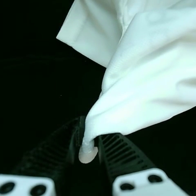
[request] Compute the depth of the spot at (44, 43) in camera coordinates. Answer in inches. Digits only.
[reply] 7.7
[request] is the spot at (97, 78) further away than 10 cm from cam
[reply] yes
